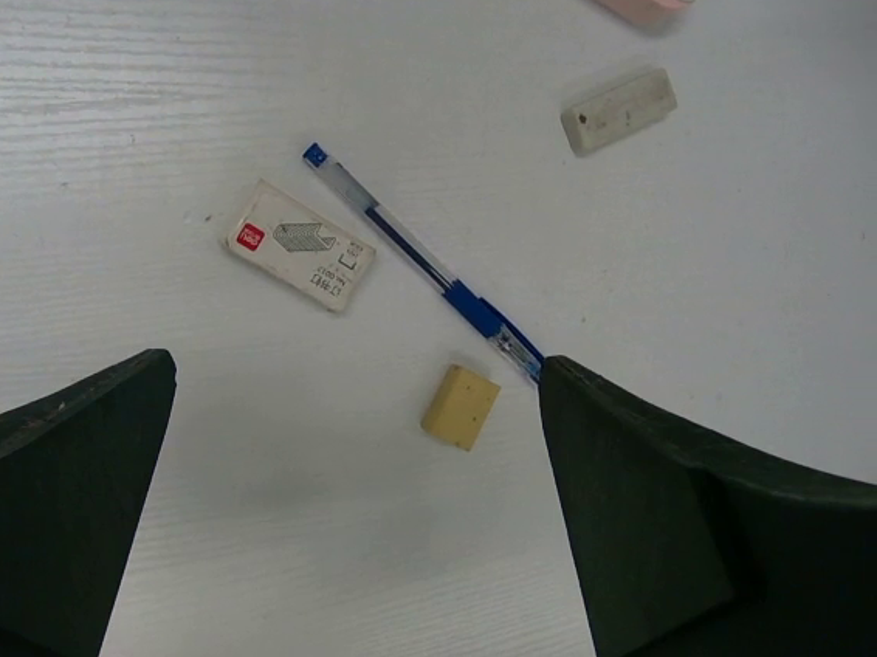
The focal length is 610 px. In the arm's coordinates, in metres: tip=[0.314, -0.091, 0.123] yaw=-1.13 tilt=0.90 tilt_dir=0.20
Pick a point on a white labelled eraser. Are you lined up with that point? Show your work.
White labelled eraser: pixel (290, 240)
Going straight down, the gripper lands at: (286, 332)
Offset right in the picture ≈ 0.000 m
Offset up in the picture ≈ 0.037 m
Picture right, in the arm's axes = (cos(yaw), sin(yaw)) = (cos(-1.13), sin(-1.13)) = (0.427, -0.904)
Picture up, in the arm's axes = (-sin(yaw), cos(yaw)) = (0.904, 0.427)
Move = offset right × picture right + offset up × picture up = 0.000 × (0.427, -0.904) + 0.037 × (0.904, 0.427) = (0.033, 0.016) m
Goal = tip + move = (0.314, -0.091) + (0.033, 0.016) = (0.347, -0.075) m
Distance to move = √(0.033² + 0.016²) = 0.037 m
Lined up (within 0.02 m)? 0.037 ≥ 0.02, so no
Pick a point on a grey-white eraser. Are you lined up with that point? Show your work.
Grey-white eraser: pixel (603, 120)
Going straight down, the gripper lands at: (286, 332)
Offset right in the picture ≈ 0.140 m
Offset up in the picture ≈ 0.094 m
Picture right, in the arm's axes = (cos(yaw), sin(yaw)) = (cos(-1.13), sin(-1.13)) = (0.427, -0.904)
Picture up, in the arm's axes = (-sin(yaw), cos(yaw)) = (0.904, 0.427)
Move = offset right × picture right + offset up × picture up = 0.140 × (0.427, -0.904) + 0.094 × (0.904, 0.427) = (0.145, -0.086) m
Goal = tip + move = (0.314, -0.091) + (0.145, -0.086) = (0.459, -0.177) m
Distance to move = √(0.145² + (-0.086)²) = 0.169 m
Lined up (within 0.02 m)? 0.169 ≥ 0.02, so no
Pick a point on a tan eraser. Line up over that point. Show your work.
Tan eraser: pixel (462, 403)
Going straight down, the gripper lands at: (286, 332)
Offset right in the picture ≈ 0.075 m
Offset up in the picture ≈ -0.031 m
Picture right, in the arm's axes = (cos(yaw), sin(yaw)) = (cos(-1.13), sin(-1.13)) = (0.427, -0.904)
Picture up, in the arm's axes = (-sin(yaw), cos(yaw)) = (0.904, 0.427)
Move = offset right × picture right + offset up × picture up = 0.075 × (0.427, -0.904) + (-0.031) × (0.904, 0.427) = (0.004, -0.081) m
Goal = tip + move = (0.314, -0.091) + (0.004, -0.081) = (0.318, -0.172) m
Distance to move = √(0.004² + (-0.081)²) = 0.081 m
Lined up before moving (within 0.02 m)? 0.081 ≥ 0.02, so no
